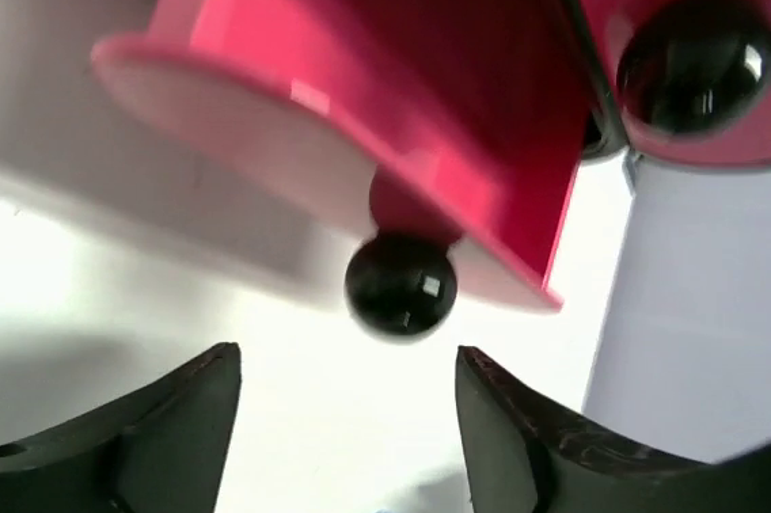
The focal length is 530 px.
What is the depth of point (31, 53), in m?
0.149
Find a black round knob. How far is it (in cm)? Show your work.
Pixel: (399, 278)
Opposite edges: (348, 268), (454, 303)
Apparent size = sqrt((454 - 348)^2 + (303 - 268)^2) = 112 px
Actual size ≈ 3.0 cm
Depth = focal length * actual size / apparent size = 530 * 3.0 / 112 = 14.2 cm
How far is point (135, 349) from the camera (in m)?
0.191
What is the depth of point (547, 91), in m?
0.195
